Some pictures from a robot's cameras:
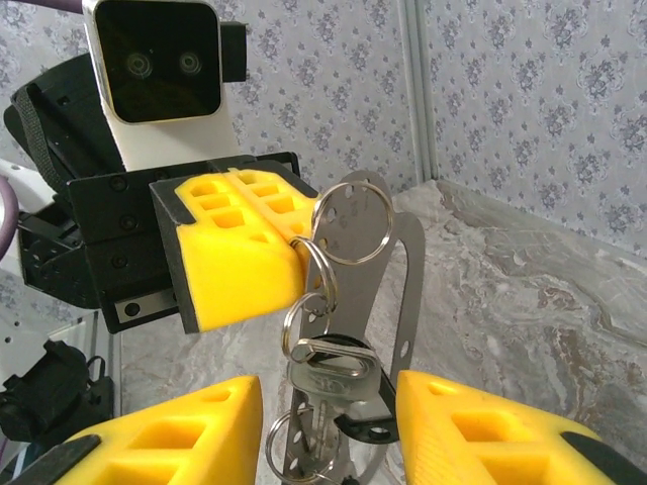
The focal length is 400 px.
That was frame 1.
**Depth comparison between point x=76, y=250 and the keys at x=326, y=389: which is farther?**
point x=76, y=250

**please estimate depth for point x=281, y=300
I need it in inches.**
4

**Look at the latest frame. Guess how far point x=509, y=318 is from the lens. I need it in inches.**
20

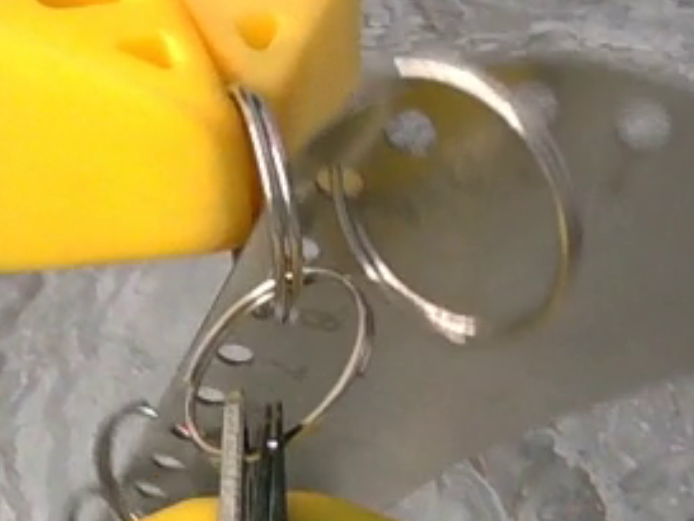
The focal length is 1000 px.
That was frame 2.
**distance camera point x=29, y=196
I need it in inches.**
4

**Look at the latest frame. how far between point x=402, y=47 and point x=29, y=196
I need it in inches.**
24

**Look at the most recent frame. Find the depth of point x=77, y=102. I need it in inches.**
4

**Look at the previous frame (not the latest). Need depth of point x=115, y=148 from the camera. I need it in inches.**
8

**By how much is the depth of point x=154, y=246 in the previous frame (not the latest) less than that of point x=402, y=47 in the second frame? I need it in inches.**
21

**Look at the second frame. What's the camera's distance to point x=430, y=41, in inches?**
27

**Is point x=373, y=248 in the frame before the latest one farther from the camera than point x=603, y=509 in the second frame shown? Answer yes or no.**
no

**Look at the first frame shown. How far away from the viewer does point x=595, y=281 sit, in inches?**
21

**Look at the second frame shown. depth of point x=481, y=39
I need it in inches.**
27

